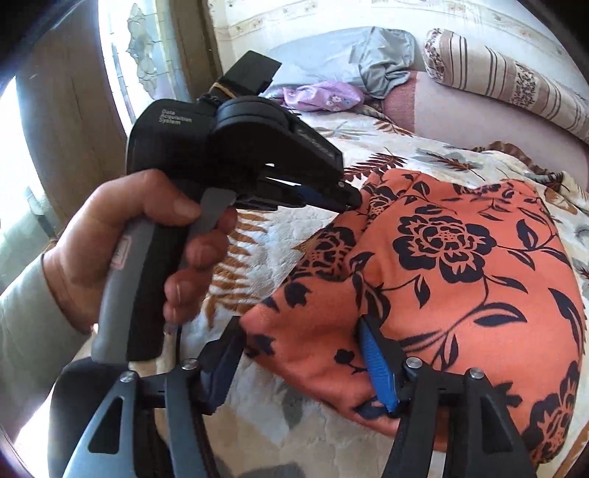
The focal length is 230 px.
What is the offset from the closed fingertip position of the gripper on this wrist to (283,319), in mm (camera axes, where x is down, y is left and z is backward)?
(-8, 8, 25)

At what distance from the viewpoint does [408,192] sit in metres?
0.19

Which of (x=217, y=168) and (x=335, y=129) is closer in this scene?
(x=217, y=168)

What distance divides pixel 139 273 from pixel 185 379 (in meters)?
0.05

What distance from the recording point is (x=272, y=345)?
102 millimetres

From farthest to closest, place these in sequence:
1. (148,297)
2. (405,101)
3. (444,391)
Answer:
(405,101), (148,297), (444,391)

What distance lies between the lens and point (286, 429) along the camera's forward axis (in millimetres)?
110

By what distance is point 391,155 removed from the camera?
0.36m

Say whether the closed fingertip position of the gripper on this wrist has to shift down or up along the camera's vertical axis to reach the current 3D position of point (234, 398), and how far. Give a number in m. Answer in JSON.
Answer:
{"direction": "down", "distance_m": 0.056}

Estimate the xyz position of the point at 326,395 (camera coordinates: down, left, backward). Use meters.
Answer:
(0.066, -0.013, -0.096)

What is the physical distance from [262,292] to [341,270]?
72 millimetres

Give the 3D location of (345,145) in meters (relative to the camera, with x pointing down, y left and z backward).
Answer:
(-0.215, -0.088, -0.383)

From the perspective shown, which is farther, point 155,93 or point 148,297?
point 155,93

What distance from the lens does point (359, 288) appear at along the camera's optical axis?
0.12 metres

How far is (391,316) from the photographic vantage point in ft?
0.38

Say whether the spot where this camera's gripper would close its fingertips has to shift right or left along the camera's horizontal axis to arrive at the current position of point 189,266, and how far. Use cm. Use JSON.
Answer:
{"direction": "left", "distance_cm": 5.5}

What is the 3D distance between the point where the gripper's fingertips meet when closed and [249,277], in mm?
83

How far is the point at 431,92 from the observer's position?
0.41 meters

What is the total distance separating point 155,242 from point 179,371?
0.06 m

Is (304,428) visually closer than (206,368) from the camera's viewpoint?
No

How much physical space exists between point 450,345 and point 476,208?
14.3 centimetres

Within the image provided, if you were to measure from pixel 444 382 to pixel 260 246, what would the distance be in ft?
0.64

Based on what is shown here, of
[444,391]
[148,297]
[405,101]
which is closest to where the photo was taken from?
[444,391]

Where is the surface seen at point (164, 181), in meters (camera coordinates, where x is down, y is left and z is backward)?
(-0.035, 0.061, -0.085)

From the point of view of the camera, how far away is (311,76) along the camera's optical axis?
0.55 metres

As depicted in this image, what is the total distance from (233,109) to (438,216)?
16.3cm

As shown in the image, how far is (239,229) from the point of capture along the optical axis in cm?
24.6
